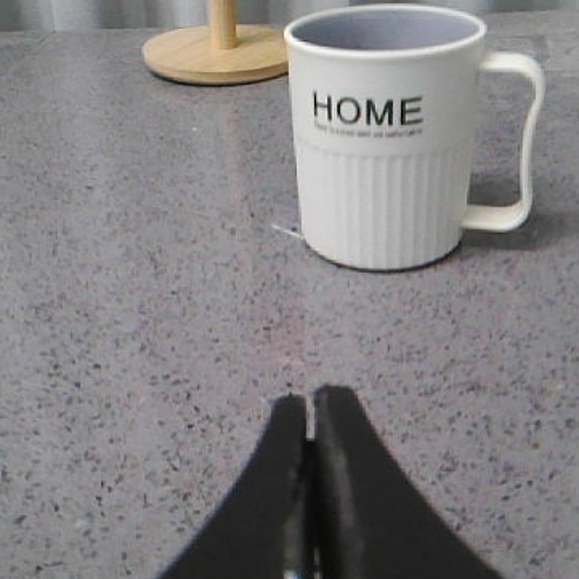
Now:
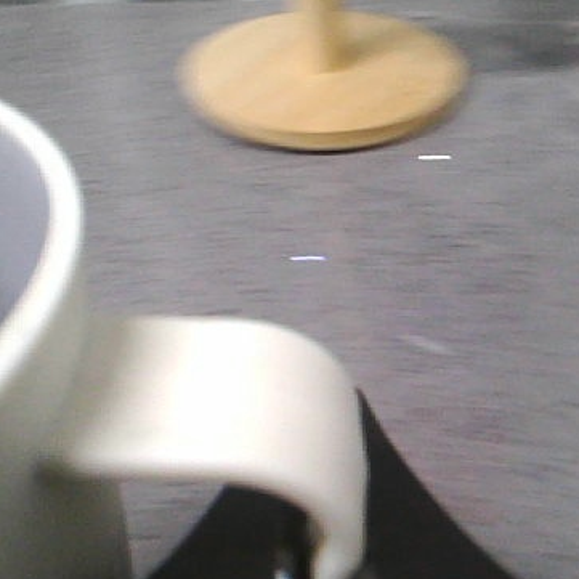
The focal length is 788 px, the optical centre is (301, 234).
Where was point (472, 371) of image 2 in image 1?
[288, 149]
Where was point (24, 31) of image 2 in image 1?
[29, 42]
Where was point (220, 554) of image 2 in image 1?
on the gripper
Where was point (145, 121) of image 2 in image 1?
[116, 77]
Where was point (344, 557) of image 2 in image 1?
moved
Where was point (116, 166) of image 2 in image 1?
[101, 94]
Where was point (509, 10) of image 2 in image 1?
hidden
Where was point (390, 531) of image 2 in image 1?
on the gripper
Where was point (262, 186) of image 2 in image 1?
[186, 99]
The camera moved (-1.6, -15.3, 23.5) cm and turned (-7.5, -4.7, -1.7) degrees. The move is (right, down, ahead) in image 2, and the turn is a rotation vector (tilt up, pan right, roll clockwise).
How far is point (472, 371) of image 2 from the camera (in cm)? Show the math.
Match in image 1: (288, 149)
Lens distortion: small
With the camera's turn undone = (288, 149) rotated by (7.5, 4.7, 1.7) degrees = (357, 43)
Parallax in y = 43 - 371 = -328 px
Pixels from centre = 43 - 234 = -191 px
Depth = (focal length × move down - pixels from centre × move ahead) / parallax = (788 × (-15.3) - (-191) × 23.5) / (-328) = (-12056.4 - (-4488.5)) / (-328) = -7567.9 / (-328) = 23.1 cm
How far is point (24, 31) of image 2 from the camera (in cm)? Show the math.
Match in image 1: (29, 42)
Lens distortion: small
With the camera's turn undone = (29, 42) rotated by (7.5, 4.7, 1.7) degrees = (97, -73)
Parallax in y = -73 - 31 = -104 px
Pixels from centre = -73 - 234 = -307 px
Depth = (focal length × move down - pixels from centre × move ahead) / parallax = (788 × (-15.3) - (-307) × 23.5) / (-104) = (-12056.4 - (-7214.5)) / (-104) = -4841.9 / (-104) = 46.6 cm
